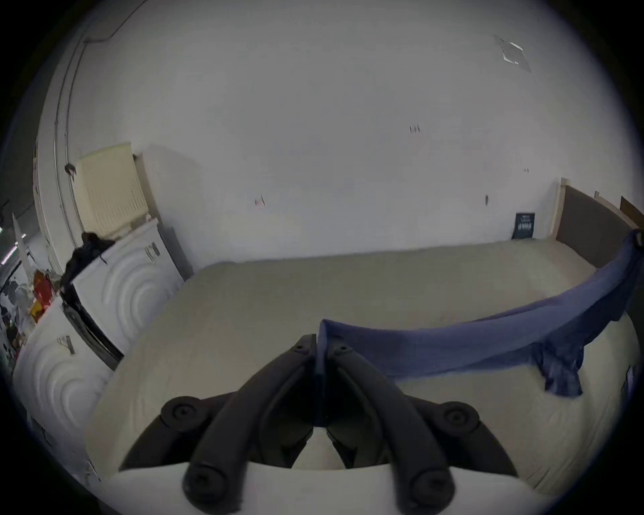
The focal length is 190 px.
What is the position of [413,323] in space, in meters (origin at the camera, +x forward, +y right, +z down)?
(0.408, 0.218, 0.155)

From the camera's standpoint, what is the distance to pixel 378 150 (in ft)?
1.916

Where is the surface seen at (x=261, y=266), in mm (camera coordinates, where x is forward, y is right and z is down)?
(804, -267, 35)

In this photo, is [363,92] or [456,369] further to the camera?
[363,92]

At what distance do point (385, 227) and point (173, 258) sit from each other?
1.241 metres

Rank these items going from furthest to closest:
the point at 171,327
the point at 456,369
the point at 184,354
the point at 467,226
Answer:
the point at 467,226 > the point at 171,327 > the point at 184,354 > the point at 456,369

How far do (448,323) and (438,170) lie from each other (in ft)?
1.781

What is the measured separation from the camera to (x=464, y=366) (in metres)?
0.256

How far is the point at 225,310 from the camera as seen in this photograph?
56.9 cm

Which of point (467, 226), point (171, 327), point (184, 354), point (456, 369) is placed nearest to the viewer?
point (456, 369)

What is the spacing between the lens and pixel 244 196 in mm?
741

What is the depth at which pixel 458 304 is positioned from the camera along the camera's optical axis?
0.413 m

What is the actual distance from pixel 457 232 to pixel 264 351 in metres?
0.843

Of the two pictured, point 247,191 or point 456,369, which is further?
point 247,191

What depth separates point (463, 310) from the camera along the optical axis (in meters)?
0.390

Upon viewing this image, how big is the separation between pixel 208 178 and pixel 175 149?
0.273 meters

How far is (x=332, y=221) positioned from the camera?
74.9 centimetres

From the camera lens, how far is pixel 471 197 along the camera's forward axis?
0.599 meters

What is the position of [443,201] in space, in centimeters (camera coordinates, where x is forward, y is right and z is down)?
(63.4, 47.6, -22.5)

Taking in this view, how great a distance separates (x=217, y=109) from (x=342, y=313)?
2.950ft

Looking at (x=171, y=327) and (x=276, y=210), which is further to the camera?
(x=276, y=210)

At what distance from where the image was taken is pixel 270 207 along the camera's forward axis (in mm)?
751

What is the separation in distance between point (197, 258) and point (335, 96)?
3.484 feet
